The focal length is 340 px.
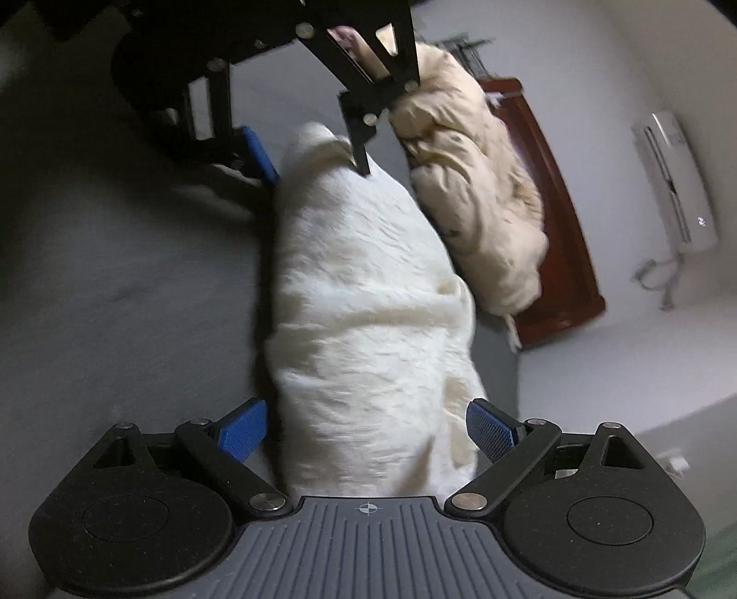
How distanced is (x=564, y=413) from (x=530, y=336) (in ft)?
2.41

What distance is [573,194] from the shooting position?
1618 millimetres

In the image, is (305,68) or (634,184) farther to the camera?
(634,184)

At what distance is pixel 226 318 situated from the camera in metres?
0.14

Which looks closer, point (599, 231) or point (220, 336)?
point (220, 336)

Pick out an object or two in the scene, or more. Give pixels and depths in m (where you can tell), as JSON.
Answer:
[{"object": "dark wooden headboard", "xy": [558, 221], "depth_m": 1.631}, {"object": "garment", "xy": [364, 314]}, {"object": "cream quilt", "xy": [475, 194], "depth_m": 0.569}, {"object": "air conditioner", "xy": [673, 175]}]

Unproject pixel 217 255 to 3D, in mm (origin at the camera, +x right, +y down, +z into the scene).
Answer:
(-66, -27, 139)

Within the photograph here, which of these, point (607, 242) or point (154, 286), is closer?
point (154, 286)

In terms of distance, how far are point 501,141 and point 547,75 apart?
1.40 meters

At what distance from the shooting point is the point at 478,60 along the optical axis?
63.43 inches

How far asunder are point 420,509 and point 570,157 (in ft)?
7.01

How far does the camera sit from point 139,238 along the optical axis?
104 millimetres

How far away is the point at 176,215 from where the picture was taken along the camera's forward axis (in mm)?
122

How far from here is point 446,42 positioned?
5.367 ft

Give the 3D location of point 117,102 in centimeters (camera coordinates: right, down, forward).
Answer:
(-10.8, -9.3, 9.6)

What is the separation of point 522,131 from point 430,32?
0.95 m

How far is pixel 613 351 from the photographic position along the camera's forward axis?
135.5cm

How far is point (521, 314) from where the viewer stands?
1729 mm
